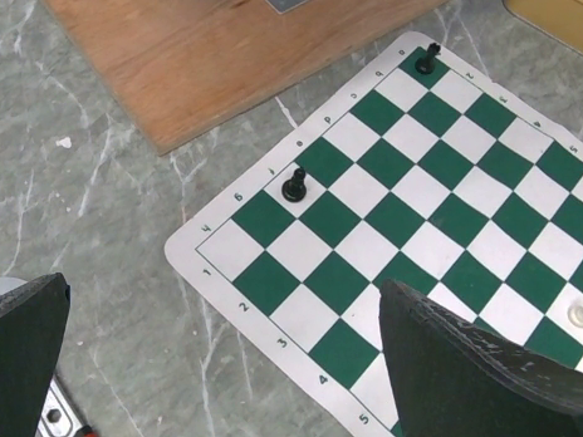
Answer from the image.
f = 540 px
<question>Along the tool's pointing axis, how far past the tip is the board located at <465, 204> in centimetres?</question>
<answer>Approx. 21.3 centimeters</answer>
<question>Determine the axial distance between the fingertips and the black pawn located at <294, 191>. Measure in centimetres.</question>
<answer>Approx. 21.0 centimeters</answer>
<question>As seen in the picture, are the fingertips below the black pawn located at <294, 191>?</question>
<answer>Yes</answer>
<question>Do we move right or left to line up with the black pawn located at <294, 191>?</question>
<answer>Right</answer>
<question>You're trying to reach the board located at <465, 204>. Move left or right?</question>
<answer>Right</answer>
